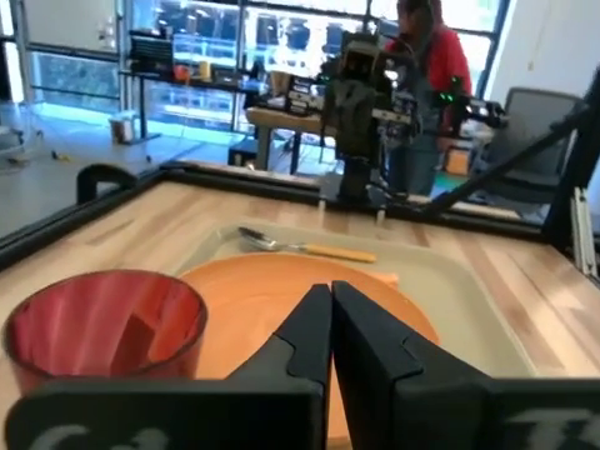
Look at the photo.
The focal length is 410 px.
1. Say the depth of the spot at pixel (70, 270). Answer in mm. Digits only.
433
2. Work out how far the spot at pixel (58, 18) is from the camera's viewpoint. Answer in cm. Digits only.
409.8
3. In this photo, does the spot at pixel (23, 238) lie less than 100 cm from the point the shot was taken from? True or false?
True
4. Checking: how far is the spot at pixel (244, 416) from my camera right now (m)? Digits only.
0.036
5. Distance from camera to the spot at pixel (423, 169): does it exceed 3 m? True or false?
False
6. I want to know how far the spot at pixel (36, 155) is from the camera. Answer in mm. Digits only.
3498
